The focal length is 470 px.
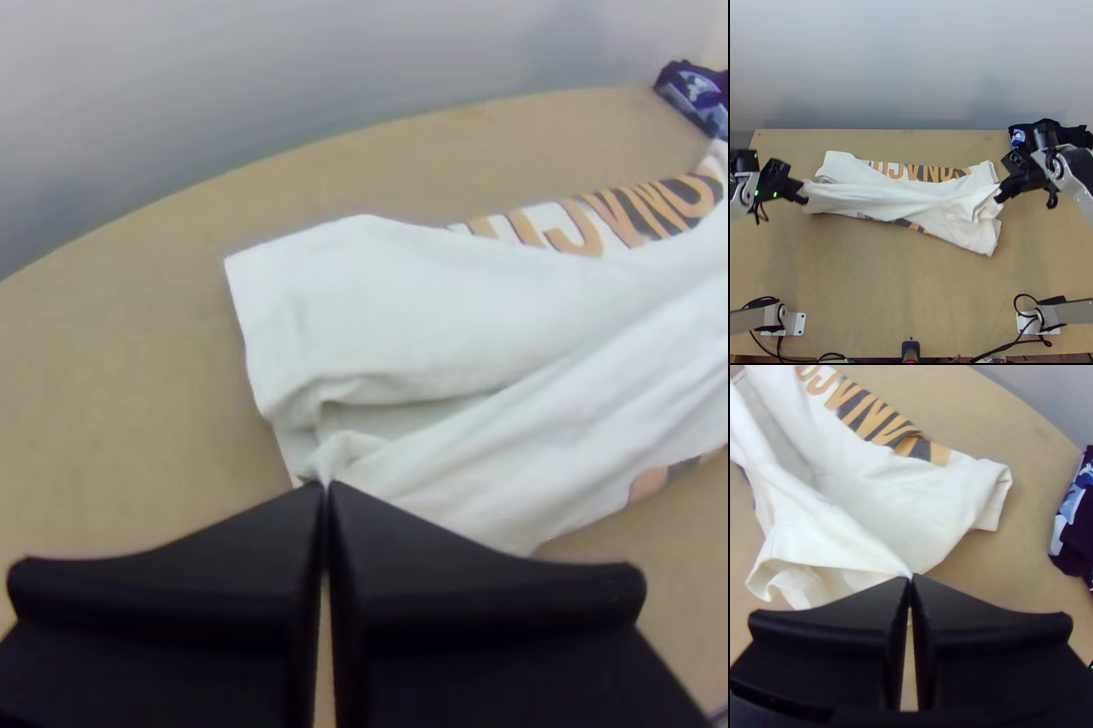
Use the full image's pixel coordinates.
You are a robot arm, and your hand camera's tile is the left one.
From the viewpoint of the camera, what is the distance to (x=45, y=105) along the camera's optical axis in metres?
0.315

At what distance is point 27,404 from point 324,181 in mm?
286

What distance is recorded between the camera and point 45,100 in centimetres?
31.1

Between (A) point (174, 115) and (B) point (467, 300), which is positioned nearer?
(B) point (467, 300)

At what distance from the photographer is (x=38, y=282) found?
0.308 metres

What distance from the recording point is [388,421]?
243 mm

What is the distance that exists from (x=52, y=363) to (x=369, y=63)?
46.3 centimetres

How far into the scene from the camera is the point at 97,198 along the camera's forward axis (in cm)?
43.0

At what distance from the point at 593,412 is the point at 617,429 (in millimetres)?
18

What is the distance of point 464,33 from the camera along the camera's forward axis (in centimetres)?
48.2

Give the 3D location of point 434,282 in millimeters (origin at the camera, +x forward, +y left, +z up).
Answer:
(270, -42, 48)

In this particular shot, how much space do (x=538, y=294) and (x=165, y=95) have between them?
39.6cm

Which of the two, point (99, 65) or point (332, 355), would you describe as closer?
point (332, 355)

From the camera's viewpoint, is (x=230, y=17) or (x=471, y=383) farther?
(x=230, y=17)

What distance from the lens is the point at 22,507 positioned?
0.224 metres

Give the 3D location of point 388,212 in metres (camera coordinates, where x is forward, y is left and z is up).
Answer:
(0.345, -0.020, 0.116)

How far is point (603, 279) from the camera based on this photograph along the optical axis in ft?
0.957
